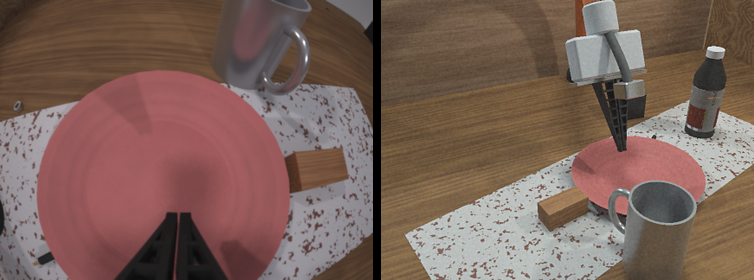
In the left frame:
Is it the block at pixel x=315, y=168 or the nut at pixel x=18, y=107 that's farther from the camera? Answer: The nut
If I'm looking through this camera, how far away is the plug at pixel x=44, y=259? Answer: Approx. 10.0 cm
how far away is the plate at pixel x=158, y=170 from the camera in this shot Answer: Approx. 14.3 cm
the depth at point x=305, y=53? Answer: Approx. 9.8 cm
